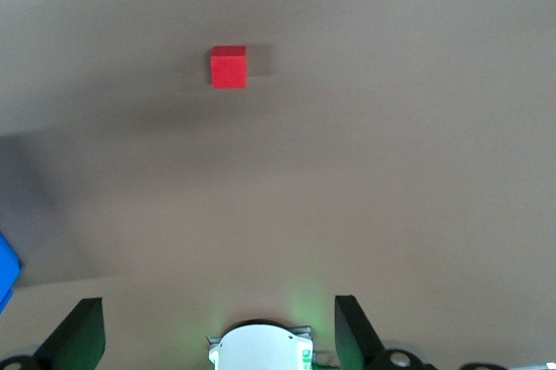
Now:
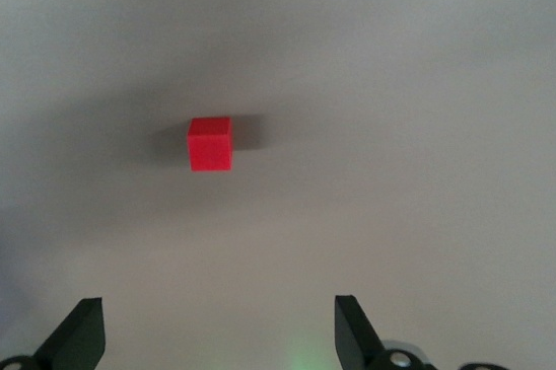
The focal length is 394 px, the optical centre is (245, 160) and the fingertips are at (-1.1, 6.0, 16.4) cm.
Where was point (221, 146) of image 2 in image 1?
[239, 67]
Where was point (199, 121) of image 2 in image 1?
[220, 47]
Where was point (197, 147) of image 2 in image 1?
[218, 66]
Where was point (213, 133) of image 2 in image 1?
[232, 55]
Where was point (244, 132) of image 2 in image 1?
[258, 58]
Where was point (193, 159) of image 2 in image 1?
[214, 77]
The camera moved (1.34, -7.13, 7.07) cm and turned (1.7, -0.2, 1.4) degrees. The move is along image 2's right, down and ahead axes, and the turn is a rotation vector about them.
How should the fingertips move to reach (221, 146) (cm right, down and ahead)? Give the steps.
Same point in image 1: (239, 67)
Lens distortion: small
Without the rotation = (239, 67) rotated by (-1.7, 0.2, -1.4) degrees = (238, 79)
Shift in y = 79 − 146 = -67 px
Pixels from centre = 79 − 160 = -81 px
Depth = (focal length × move down − pixels from centre × move ahead) / shift = (394 × (-7.13) − (-81) × 7.07) / (-67) = (-2809.22 − (-572.67)) / (-67) = -2236.55 / (-67) = 33.4 cm
Right of the camera = (x − centre x) × depth / focal length = (221 − 245) × 33.4 / 394 = -2.0 cm
Down from the camera = (y − centre y) × depth / focal length = (146 − 160) × 33.4 / 394 = -1.2 cm
Offset = (right, down, depth) − fingertips = (-2.0, -1.2, 33.4) − (-1.1, 6.0, 16.4) = (-0.9, -7.2, 17.0) cm
Would the fingertips close on that exact spot? no
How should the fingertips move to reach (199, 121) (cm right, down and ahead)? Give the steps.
Same point in image 1: (220, 47)
Lens distortion: small
Without the rotation = (220, 47) rotated by (-1.7, 0.2, -1.4) degrees = (219, 60)
Shift in y = 60 − 121 = -61 px
Pixels from centre = 60 − 160 = -100 px
Depth = (focal length × move down − pixels from centre × move ahead) / shift = (394 × (-7.13) − (-100) × 7.07) / (-61) = (-2809.22 − (-707)) / (-61) = -2102.22 / (-61) = 34.5 cm
Right of the camera = (x − centre x) × depth / focal length = (199 − 245) × 34.5 / 394 = -4.0 cm
Down from the camera = (y − centre y) × depth / focal length = (121 − 160) × 34.5 / 394 = -3.4 cm
Offset = (right, down, depth) − fingertips = (-4.0, -3.4, 34.5) − (-1.1, 6.0, 16.4) = (-2.9, -9.4, 18.1) cm
Would the fingertips close on that exact spot? no
